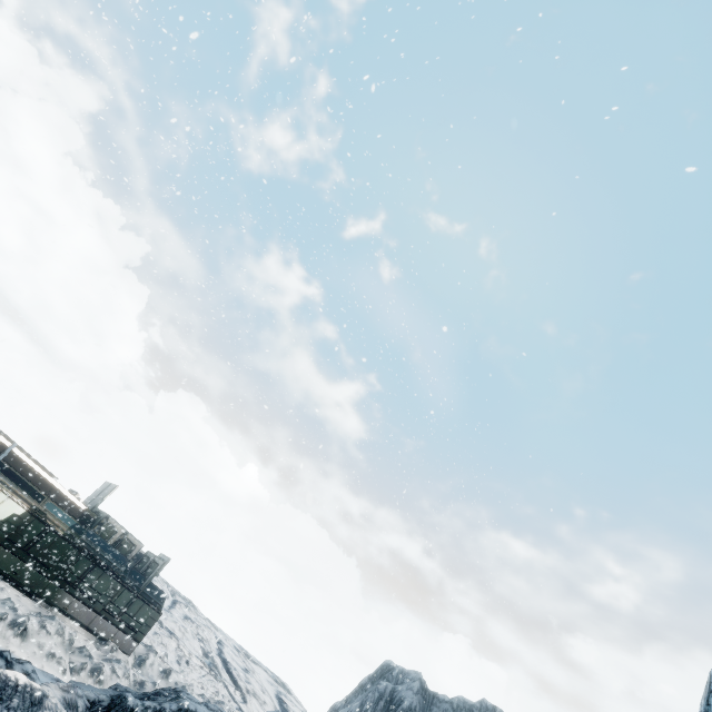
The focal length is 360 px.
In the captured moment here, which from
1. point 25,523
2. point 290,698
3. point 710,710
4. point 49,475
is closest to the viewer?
point 710,710

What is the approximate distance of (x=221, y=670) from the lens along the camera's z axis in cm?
3819

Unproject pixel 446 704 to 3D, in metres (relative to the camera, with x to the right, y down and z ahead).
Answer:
(7.51, 28.87, 29.47)

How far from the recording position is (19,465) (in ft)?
72.4

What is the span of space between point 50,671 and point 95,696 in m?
4.87

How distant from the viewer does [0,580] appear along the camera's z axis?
1903 cm

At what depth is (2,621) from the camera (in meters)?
15.9

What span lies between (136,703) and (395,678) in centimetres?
2683

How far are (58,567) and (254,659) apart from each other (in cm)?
4890

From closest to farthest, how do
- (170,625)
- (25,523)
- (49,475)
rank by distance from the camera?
(25,523), (49,475), (170,625)

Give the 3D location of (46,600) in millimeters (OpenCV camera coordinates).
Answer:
(-17692, 13944, 20328)

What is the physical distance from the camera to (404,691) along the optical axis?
29516 mm

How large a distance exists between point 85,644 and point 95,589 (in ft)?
8.96

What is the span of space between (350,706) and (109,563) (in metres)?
24.9

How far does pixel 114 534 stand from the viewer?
2467cm

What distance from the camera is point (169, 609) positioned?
4084cm

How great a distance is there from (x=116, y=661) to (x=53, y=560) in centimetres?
681

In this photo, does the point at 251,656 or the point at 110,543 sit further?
the point at 251,656

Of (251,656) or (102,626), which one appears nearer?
(102,626)

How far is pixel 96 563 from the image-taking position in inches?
874

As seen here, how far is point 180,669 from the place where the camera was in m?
29.3

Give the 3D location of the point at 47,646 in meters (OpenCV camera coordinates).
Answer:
(-14.76, 13.90, 17.02)

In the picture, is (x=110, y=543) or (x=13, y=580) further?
(x=110, y=543)
